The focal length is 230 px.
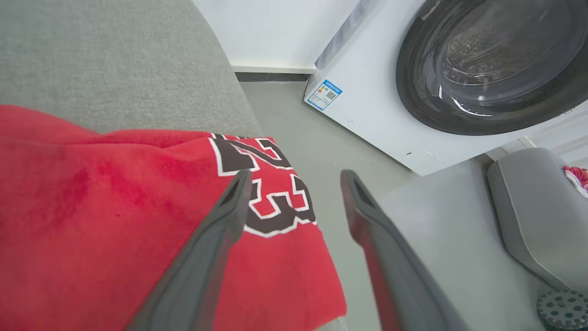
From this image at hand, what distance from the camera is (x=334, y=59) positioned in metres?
0.636

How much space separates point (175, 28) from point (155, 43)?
0.116 feet

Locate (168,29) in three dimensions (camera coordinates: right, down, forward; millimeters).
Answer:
(-113, -121, 199)

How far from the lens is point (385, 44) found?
0.550 meters

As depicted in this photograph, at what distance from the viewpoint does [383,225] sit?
0.243 feet

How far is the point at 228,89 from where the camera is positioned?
8.43 inches

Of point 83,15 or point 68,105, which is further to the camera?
point 83,15

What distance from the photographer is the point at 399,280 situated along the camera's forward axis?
59 mm

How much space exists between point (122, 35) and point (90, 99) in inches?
2.71

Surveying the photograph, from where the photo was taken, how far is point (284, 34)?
595 mm

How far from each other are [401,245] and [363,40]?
0.609m

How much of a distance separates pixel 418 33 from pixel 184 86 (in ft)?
1.702

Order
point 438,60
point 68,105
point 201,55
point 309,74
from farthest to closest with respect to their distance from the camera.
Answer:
point 309,74, point 438,60, point 201,55, point 68,105

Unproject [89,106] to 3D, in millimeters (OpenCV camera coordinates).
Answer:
(-124, -34, 133)

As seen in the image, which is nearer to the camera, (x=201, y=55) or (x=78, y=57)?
(x=78, y=57)

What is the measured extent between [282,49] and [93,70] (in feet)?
1.874

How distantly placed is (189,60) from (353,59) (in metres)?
0.522

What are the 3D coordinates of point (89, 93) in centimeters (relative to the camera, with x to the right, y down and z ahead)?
(-12.7, -4.4, 13.6)

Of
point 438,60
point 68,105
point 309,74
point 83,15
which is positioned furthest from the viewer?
point 309,74

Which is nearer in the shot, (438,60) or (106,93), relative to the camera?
(106,93)

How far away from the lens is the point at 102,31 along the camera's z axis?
0.524 ft

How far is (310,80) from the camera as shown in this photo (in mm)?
763

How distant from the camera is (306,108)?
2.525 feet
